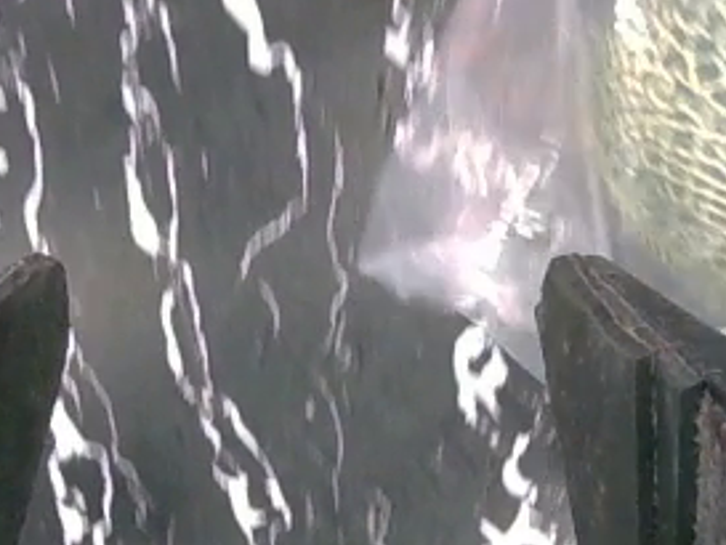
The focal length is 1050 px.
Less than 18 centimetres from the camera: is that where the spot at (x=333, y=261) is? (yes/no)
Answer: no
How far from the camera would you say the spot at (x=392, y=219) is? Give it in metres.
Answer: 0.330 metres
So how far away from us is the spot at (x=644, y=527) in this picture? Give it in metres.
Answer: 0.107 metres
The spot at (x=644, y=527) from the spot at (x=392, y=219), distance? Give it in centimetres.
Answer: 22.8 centimetres
